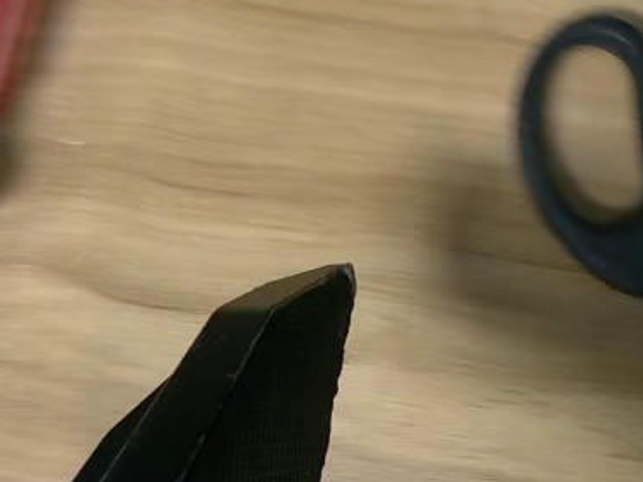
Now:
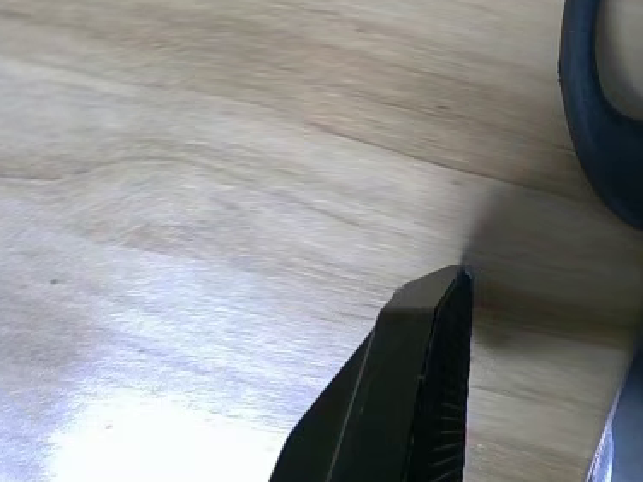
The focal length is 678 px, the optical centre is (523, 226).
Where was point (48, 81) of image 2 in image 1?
[247, 237]
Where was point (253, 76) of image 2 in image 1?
[400, 217]
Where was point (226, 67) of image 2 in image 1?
[379, 213]
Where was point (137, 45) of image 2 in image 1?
[312, 204]
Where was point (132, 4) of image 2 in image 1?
[308, 174]
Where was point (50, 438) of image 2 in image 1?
out of view
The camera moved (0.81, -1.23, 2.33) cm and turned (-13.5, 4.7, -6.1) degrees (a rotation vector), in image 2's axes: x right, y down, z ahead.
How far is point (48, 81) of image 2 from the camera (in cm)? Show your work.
Same point in image 1: (247, 237)
Lens distortion: too large to triangulate
Depth by eye: about 9.8 cm
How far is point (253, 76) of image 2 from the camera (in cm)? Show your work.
Same point in image 1: (400, 217)
Lens distortion: small
With the camera's turn undone = (400, 217) rotated by (13.5, -4.7, 6.1) degrees = (347, 35)
Disparity in x = 347 - 253 = 94 px
Pixels from centre = 347 - 523 = -176 px
Depth = (focal length * move right - pixels from centre * move ahead) / disparity = (678 * 0.81 - (-176) * 2.33) / 94 = (549.18 - (-410.08)) / 94 = 959.26 / 94 = 10.2 cm
